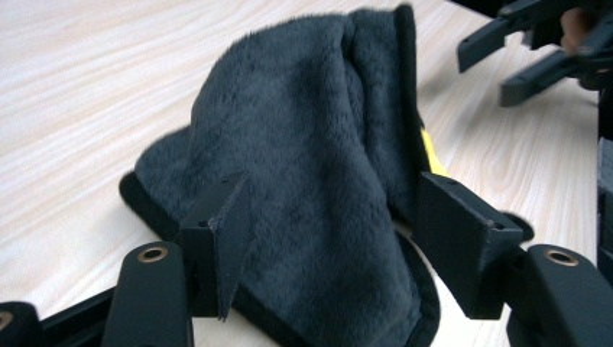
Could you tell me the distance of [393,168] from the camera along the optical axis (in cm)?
17.5

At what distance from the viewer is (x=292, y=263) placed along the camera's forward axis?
0.147 meters

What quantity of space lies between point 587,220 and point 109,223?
30.5 centimetres

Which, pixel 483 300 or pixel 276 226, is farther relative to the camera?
pixel 276 226

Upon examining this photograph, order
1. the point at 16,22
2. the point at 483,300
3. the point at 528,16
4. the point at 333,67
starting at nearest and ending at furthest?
the point at 483,300 < the point at 333,67 < the point at 528,16 < the point at 16,22

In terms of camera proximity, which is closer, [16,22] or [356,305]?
[356,305]

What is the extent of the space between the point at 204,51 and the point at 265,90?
138mm

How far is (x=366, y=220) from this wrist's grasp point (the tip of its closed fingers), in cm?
3.3

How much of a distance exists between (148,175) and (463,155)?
0.710ft

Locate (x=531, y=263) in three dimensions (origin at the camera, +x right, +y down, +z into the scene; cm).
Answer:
(4.5, 1.8, 6.3)

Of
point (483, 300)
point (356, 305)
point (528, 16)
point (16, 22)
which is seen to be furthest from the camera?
point (16, 22)

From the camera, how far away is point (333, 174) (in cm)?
15.1

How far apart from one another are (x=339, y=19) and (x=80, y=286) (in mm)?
187

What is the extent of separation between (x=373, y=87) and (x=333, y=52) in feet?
0.094

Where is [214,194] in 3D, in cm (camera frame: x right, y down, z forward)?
(-2.4, 0.6, 8.4)

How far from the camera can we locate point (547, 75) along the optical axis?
0.196 m

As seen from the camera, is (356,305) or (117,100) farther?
(117,100)

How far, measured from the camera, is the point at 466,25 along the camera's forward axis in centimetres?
39.8

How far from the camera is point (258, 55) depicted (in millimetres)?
171

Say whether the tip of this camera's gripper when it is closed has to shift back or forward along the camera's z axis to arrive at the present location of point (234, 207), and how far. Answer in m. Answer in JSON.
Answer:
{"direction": "back", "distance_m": 0.031}

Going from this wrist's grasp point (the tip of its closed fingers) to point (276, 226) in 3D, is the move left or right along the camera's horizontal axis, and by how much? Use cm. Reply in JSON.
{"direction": "left", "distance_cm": 2.4}

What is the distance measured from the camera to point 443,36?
366 mm

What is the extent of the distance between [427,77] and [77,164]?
0.292 m

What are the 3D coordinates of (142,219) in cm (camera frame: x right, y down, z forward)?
(-8.2, 2.3, 15.7)

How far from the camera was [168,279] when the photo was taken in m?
0.058

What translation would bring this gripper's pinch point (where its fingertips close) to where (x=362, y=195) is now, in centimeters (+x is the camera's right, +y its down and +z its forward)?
(1.5, 0.3, 2.8)

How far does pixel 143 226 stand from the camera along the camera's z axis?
0.163m
